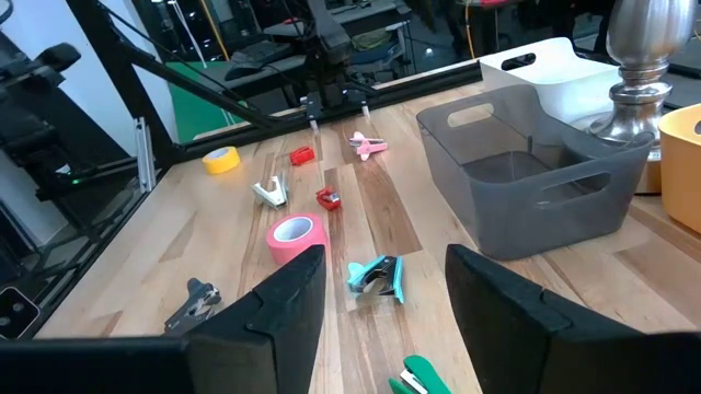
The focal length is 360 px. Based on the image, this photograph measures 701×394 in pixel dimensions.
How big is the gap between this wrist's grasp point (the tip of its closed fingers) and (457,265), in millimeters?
22

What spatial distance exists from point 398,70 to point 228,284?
2878mm

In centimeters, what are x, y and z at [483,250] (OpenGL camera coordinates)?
(11.0, -4.6, -30.9)

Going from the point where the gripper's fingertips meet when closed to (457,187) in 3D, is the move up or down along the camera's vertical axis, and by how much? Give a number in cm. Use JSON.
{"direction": "up", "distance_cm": 2.7}

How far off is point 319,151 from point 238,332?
56.1 cm

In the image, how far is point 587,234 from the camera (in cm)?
29.0

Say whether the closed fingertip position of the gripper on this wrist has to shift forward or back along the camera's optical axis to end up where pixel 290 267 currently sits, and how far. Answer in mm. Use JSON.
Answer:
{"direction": "back", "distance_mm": 21}

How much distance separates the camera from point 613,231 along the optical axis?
0.293 meters

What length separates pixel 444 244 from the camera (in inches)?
13.16

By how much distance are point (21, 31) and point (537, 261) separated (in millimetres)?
3489

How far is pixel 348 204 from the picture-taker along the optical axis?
1.435 ft

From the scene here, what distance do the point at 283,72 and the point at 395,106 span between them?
0.518 m

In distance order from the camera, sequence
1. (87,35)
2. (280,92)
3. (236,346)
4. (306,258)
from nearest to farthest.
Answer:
(236,346) → (306,258) → (87,35) → (280,92)

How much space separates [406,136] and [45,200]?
755 mm

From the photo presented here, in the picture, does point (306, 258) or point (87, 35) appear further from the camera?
point (87, 35)

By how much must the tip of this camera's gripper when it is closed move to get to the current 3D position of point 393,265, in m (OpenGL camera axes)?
(0.021, -0.041, -0.199)

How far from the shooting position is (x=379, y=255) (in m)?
0.342

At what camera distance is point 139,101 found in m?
0.655

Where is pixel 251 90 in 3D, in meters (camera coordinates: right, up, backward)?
(-0.328, 0.329, -1.088)

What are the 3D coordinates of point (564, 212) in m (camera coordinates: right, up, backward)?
(0.159, -0.012, -0.272)

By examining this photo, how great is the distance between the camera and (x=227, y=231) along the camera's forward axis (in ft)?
1.477

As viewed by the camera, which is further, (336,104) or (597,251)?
(336,104)

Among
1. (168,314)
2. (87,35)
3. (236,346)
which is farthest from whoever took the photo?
(87,35)

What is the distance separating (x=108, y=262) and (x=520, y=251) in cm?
48.6

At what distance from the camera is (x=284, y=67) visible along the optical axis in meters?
1.094

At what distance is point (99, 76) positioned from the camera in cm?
277.6

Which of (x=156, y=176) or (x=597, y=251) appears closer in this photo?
(x=597, y=251)
